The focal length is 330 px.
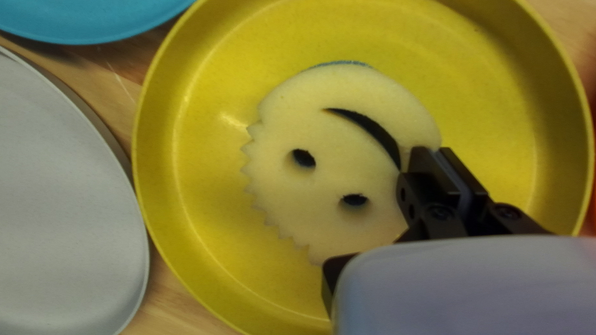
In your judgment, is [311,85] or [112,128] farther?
[112,128]

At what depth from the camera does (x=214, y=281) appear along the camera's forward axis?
236mm

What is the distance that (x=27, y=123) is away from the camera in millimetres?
219

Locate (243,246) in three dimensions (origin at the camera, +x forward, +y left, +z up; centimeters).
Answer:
(23.2, 3.9, -5.1)

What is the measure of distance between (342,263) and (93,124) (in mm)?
170

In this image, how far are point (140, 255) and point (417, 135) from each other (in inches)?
8.32

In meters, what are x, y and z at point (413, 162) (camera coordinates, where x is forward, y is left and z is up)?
(0.149, -0.052, 0.005)

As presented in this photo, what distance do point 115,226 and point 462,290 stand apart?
240 mm

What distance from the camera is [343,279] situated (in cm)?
7.6

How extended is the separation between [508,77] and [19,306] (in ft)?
1.309

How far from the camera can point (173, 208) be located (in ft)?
0.730

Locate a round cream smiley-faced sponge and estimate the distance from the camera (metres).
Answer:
(335,180), 0.165 metres

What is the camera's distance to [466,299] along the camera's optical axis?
0.214 feet

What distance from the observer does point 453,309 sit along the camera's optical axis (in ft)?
0.209

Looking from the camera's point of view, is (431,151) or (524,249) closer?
(524,249)

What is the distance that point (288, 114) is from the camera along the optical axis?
0.154m

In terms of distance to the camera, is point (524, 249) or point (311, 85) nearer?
point (524, 249)

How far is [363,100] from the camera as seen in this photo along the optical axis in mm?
144
